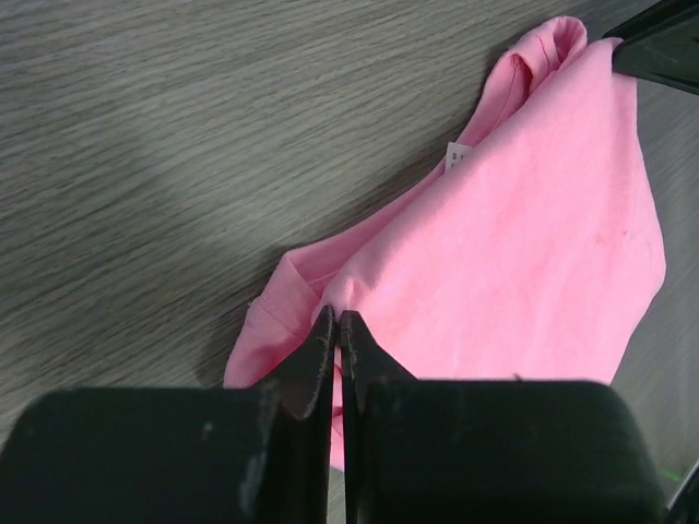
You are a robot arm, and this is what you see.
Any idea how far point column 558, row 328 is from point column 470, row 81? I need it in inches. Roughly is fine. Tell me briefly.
As the crow flies, point column 558, row 328 to point column 470, row 81 is 5 inches.
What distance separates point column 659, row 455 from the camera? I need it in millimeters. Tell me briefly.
The z-distance from the camera to point column 659, row 455 is 454 millimeters.
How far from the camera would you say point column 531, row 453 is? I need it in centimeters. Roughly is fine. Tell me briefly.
Looking through the camera, point column 531, row 453 is about 3 centimeters away.
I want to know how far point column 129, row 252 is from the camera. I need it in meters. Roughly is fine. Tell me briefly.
Point column 129, row 252 sits 0.14 meters from the camera.
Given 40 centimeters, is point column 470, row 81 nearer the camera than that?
yep
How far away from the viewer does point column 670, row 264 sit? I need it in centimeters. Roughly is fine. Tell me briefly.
The camera sees point column 670, row 264 at a depth of 38 centimeters.
